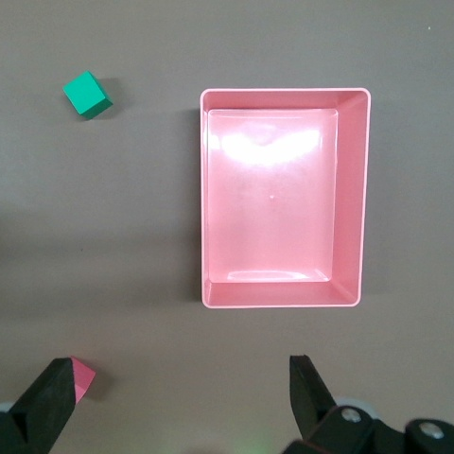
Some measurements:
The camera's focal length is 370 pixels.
Would you say the green cube is wider than 100 mm? Return a boolean. false
i need the depth for the pink bin
Measure in millimetres. Use a full sentence. The z-distance from the camera to the pink bin is 620 mm.
How far off is the green cube from whoever took this picture? Measure in millimetres. Use a full sentence. From the viewpoint of this photo, the green cube is 560 mm away.
